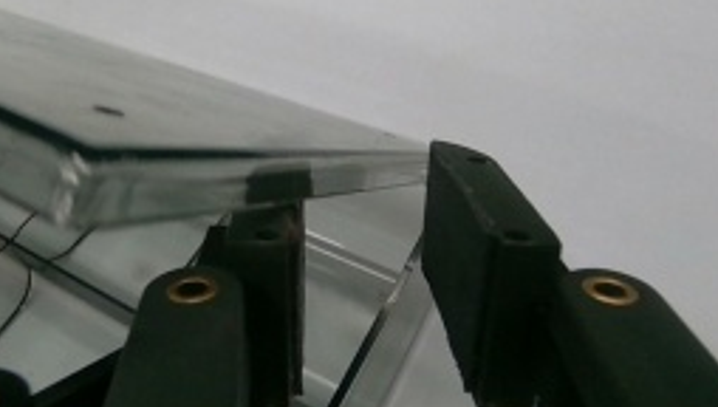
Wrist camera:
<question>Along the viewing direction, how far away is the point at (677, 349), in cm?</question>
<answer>About 6.4 cm.</answer>
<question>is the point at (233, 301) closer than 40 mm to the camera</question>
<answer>No.</answer>
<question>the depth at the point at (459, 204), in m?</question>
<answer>About 0.088 m.</answer>
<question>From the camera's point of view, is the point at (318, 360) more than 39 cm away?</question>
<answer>No.</answer>
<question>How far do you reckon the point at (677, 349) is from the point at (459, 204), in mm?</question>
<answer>About 33 mm.</answer>
